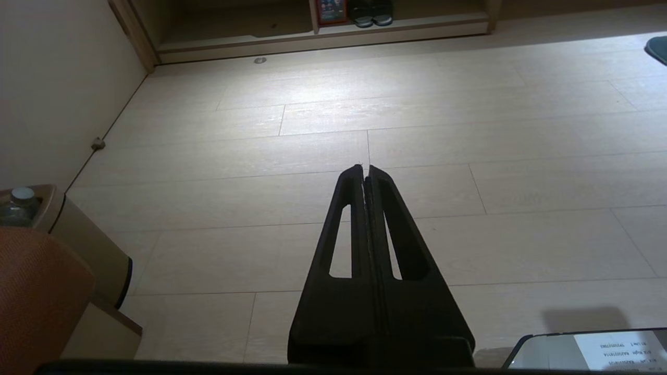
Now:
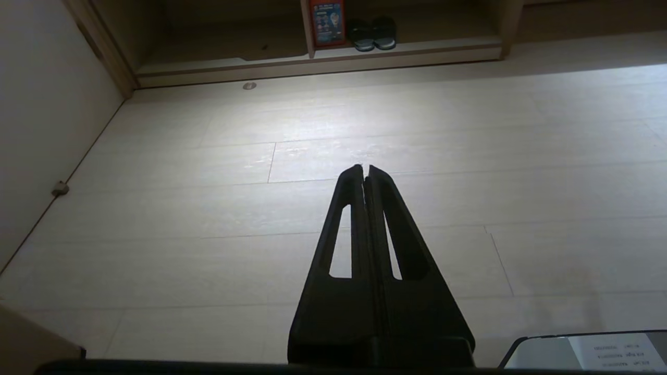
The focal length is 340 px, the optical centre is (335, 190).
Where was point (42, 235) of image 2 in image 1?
[85, 180]
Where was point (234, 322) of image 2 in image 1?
[253, 239]
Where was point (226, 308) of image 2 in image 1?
[246, 229]
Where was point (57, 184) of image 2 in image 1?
[95, 139]
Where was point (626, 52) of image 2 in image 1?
[602, 25]
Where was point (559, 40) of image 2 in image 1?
[543, 17]
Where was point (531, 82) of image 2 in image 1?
[514, 52]
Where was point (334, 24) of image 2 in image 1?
[336, 3]
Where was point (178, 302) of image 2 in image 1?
[205, 226]
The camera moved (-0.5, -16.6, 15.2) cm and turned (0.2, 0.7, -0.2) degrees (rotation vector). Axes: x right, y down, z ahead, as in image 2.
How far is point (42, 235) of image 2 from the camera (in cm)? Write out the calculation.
Same point in image 1: (85, 180)
Lens distortion: small
Without the rotation = (85, 180) rotated by (-0.2, -0.7, 0.2) degrees = (79, 180)
Parallax in y = 180 − 235 = -55 px
Pixels from centre = 180 − 190 = -10 px
Depth = (focal length × move down − pixels from centre × move ahead) / parallax = (340 × (-16.6) − (-10) × 15.2) / (-55) = (-5644 − (-152)) / (-55) = -5492 / (-55) = 99.9 cm
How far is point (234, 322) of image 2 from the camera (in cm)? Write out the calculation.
Same point in image 1: (253, 239)
Lens distortion: small
Without the rotation = (253, 239) rotated by (-0.2, -0.7, 0.2) degrees = (248, 240)
Parallax in y = 240 − 322 = -82 px
Pixels from centre = 240 − 190 = 50 px
Depth = (focal length × move down − pixels from centre × move ahead) / parallax = (340 × (-16.6) − 50 × 15.2) / (-82) = (-5644 − 760) / (-82) = -6404 / (-82) = 78.1 cm
